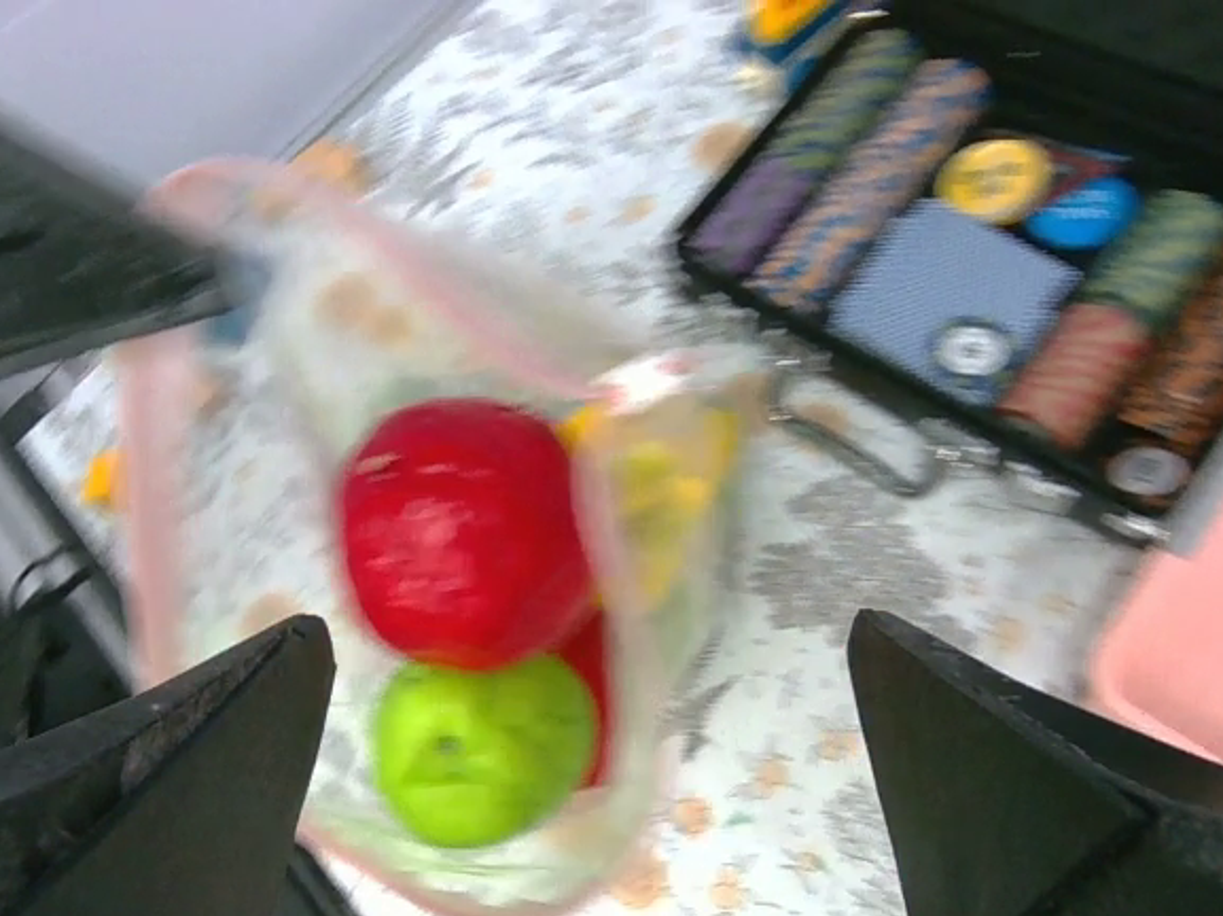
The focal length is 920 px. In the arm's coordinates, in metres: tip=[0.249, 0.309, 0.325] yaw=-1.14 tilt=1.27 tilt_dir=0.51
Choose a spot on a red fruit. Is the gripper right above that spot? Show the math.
Red fruit: at (463, 550)
Going straight down, the gripper lands at: (764, 802)
Offset right in the image ≈ -0.046 m
Offset up in the image ≈ 0.038 m
Image right, in the arm's axes = (cos(yaw), sin(yaw)) = (cos(-1.14), sin(-1.14)) = (0.418, -0.909)
Image up, in the arm's axes = (-sin(yaw), cos(yaw)) = (0.909, 0.418)
Move = offset right × image right + offset up × image up = -0.046 × (0.418, -0.909) + 0.038 × (0.909, 0.418) = (0.015, 0.058) m
Goal = tip + move = (0.249, 0.309) + (0.015, 0.058) = (0.264, 0.367) m
Length of the move = √(0.015² + 0.058²) = 0.060 m
Lined up (within 0.02 m)? 0.060 ≥ 0.02, so no
